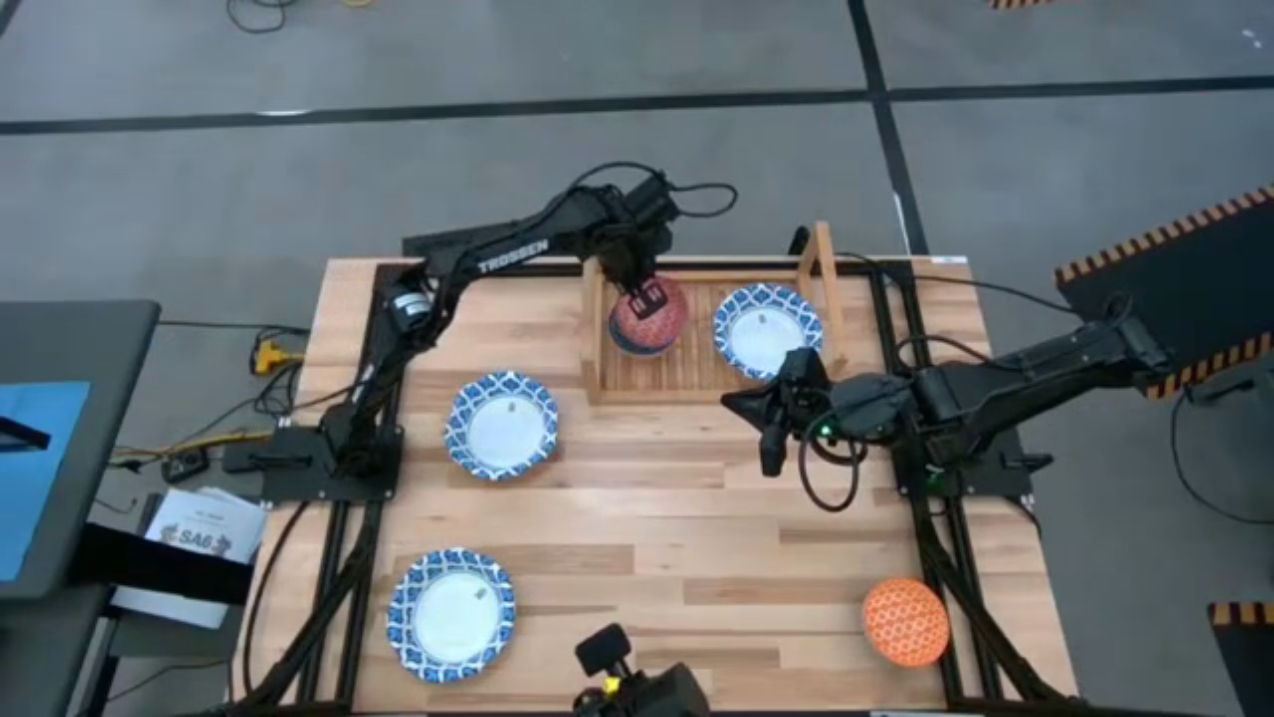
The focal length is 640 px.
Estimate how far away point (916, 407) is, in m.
0.670
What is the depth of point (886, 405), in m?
0.627
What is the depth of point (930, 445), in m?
0.920
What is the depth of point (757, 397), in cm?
78.8
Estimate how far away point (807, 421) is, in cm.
72.9
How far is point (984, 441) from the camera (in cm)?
87.8
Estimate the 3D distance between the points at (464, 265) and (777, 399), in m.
0.409
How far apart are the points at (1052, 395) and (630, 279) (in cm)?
58.3
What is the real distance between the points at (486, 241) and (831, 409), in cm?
44.8
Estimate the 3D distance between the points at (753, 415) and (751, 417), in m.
0.005
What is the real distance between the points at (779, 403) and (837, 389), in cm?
8.0
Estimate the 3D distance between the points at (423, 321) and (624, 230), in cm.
27.5
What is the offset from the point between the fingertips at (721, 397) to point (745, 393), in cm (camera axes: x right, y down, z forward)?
2.8, -0.6, -1.2
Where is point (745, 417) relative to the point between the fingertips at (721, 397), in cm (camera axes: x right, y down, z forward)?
2.6, 2.3, -2.3
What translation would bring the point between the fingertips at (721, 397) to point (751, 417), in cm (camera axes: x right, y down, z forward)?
3.3, 2.3, -2.7
